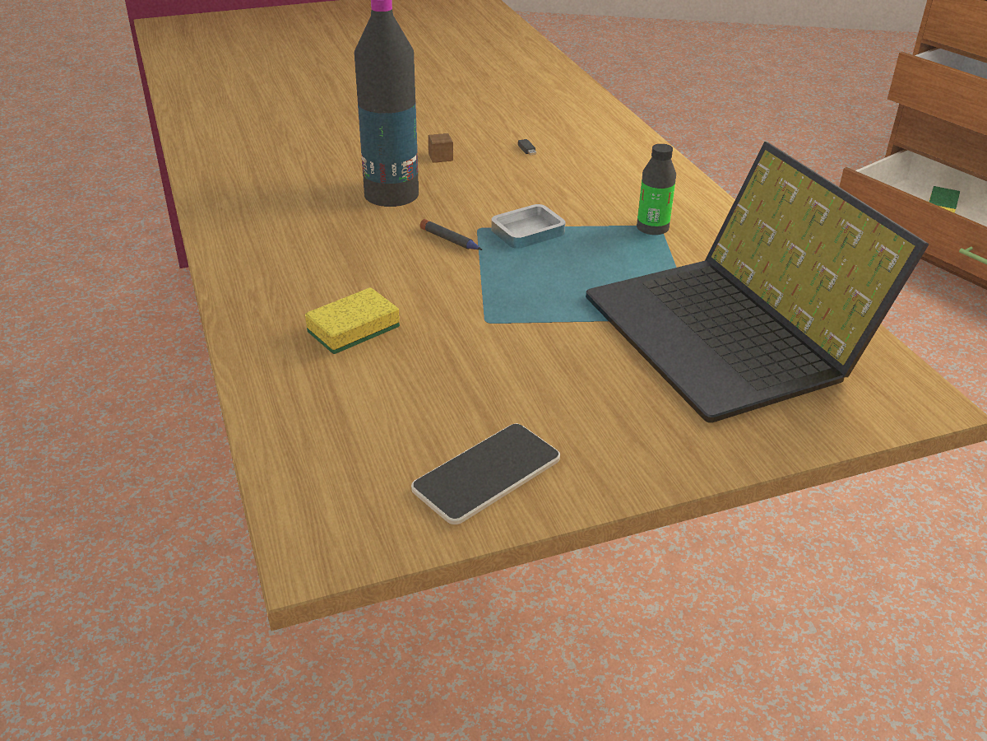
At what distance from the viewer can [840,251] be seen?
1242 millimetres

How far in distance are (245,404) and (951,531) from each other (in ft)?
4.706

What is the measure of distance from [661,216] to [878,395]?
44.4cm

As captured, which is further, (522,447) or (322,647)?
(322,647)

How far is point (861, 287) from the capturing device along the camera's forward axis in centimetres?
121.1

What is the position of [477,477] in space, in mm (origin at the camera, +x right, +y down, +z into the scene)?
(-17, 115, 1078)

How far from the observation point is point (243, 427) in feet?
3.773

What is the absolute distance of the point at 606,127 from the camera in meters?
1.839

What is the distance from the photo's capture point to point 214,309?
4.410 feet

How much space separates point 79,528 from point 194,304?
2.569 ft

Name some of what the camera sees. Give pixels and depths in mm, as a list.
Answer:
- marker [448, 235]: 1486 mm
- sponge [352, 320]: 1274 mm

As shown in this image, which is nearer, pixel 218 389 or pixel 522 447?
pixel 522 447

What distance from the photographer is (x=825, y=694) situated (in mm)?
1647

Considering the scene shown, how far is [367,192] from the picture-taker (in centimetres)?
158.7

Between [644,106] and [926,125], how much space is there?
47.46 inches

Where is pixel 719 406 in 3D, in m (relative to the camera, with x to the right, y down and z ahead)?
(0.265, 0.042, 1.173)

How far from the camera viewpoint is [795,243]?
1302mm

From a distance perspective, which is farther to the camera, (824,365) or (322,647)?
(322,647)
